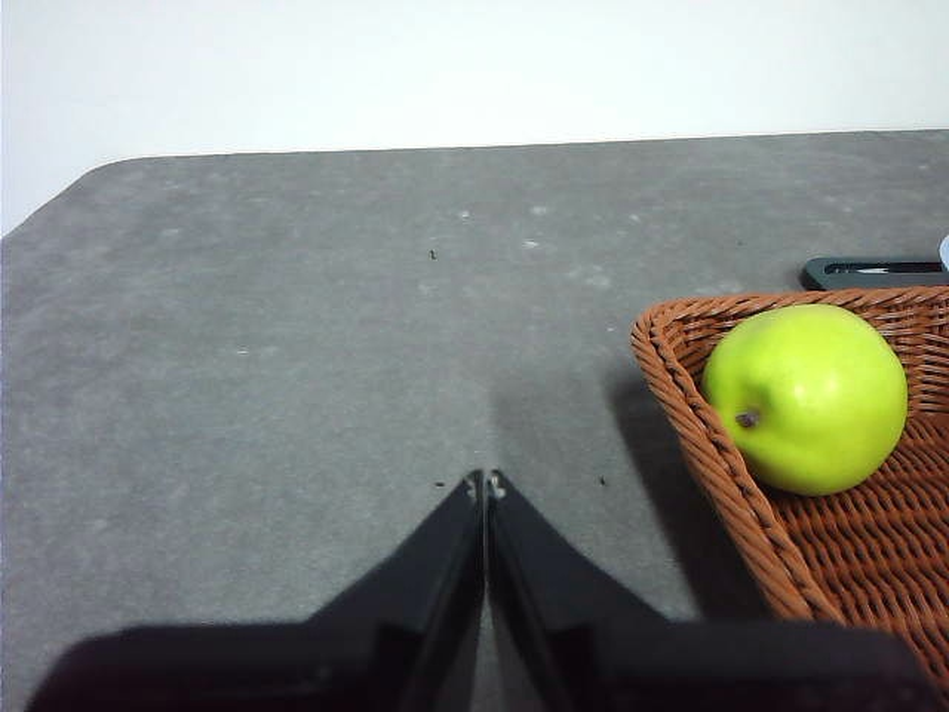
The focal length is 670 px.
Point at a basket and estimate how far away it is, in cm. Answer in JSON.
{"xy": [854, 556], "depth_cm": 24.7}
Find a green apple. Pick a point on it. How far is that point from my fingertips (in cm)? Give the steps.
Where the fingertips would meet: pixel (485, 493), depth: about 13.3 cm
Green apple: pixel (802, 381), depth: about 23.6 cm
Ahead = object depth - fingertip depth = 23.6 - 13.3 = 10.3 cm
Right of the fingertips: about 11.1 cm
Down from the fingertips: about -1.8 cm
Straight-line distance = sqrt(ahead^2 + right^2 + down^2) = sqrt(10.3^2 + 11.1^2 + (-1.8)^2) = 15.2 cm
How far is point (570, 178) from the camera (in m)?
0.650
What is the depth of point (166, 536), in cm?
27.7
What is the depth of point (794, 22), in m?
0.704
